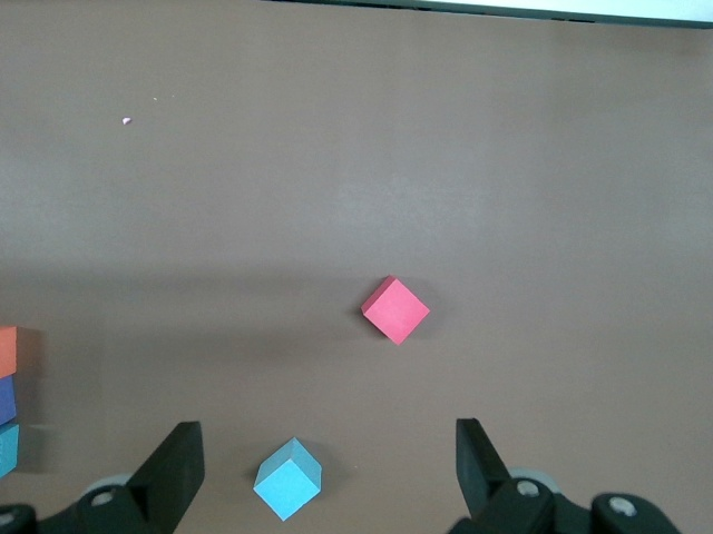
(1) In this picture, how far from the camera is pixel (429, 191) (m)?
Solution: Approx. 0.579 m.
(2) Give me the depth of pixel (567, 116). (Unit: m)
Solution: Approx. 0.583 m.
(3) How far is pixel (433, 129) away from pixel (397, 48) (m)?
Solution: Approx. 0.116 m.
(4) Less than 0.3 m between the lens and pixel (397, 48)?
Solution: No.
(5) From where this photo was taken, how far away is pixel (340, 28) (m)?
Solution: Approx. 0.559 m.
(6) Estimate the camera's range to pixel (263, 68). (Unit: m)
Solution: Approx. 0.556 m.
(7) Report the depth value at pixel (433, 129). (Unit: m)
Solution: Approx. 0.574 m.
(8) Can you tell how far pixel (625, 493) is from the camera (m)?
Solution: Approx. 0.623 m.
